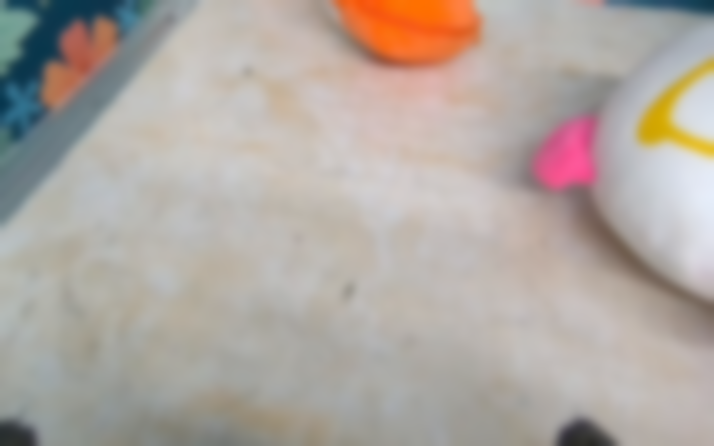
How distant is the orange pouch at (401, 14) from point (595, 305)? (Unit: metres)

0.170 m

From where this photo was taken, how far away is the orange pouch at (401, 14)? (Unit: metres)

0.299 m

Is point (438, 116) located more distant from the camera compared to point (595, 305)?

yep

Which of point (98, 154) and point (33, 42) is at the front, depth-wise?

point (98, 154)

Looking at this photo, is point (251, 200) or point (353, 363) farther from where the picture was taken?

point (251, 200)

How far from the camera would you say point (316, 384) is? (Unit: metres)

0.202 m

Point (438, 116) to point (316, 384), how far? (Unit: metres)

0.156 m

